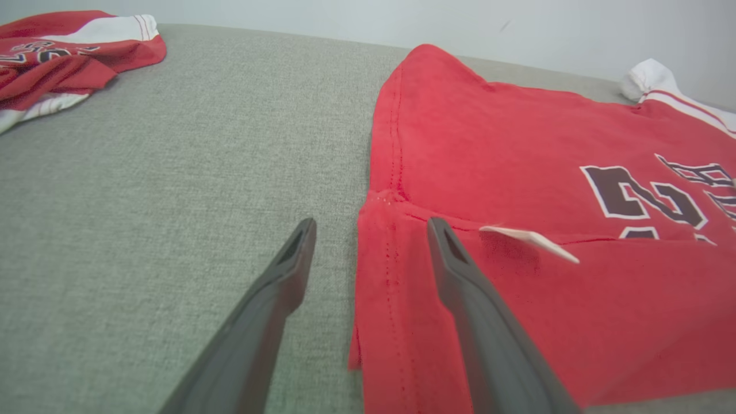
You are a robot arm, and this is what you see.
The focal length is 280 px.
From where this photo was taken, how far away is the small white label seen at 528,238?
Somewhere near 13.0 centimetres.
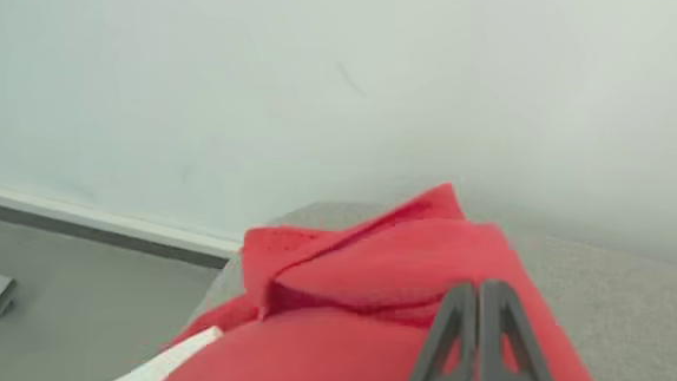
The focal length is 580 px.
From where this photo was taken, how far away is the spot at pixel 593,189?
Somewhere near 49.0 centimetres.
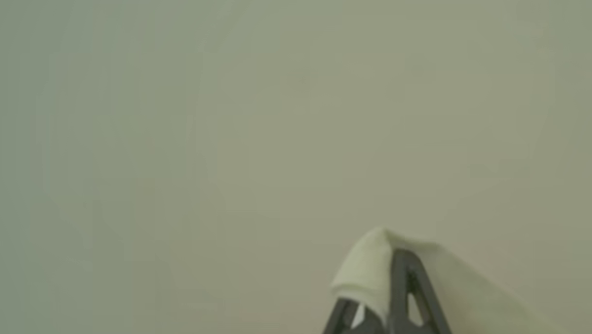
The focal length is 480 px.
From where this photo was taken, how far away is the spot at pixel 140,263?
Somewhere near 42.7 centimetres.
